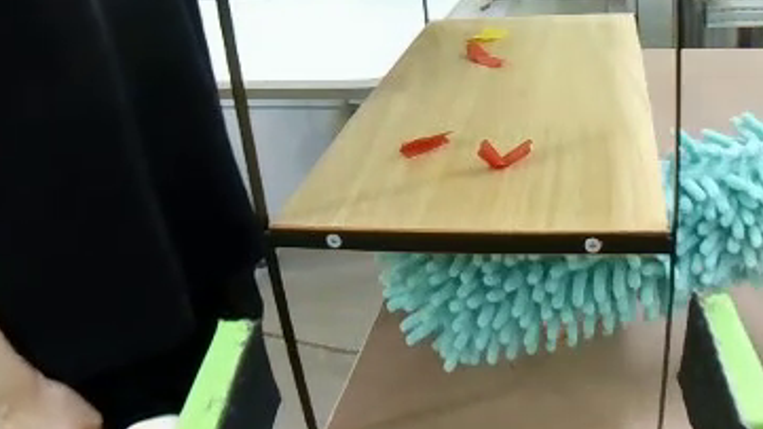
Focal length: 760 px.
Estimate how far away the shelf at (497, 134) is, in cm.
46.8
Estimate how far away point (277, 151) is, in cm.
223.7
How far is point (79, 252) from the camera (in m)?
0.508
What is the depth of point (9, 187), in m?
0.464
